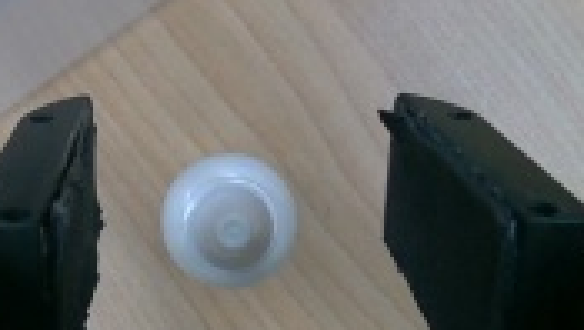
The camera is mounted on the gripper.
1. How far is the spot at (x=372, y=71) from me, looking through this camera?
approx. 8.6 inches
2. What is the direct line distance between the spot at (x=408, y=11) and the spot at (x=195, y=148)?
approx. 3.0 inches
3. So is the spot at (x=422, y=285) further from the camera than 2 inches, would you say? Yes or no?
yes
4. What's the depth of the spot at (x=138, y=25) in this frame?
approx. 8.3 inches
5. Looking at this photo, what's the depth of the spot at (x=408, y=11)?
approx. 8.7 inches
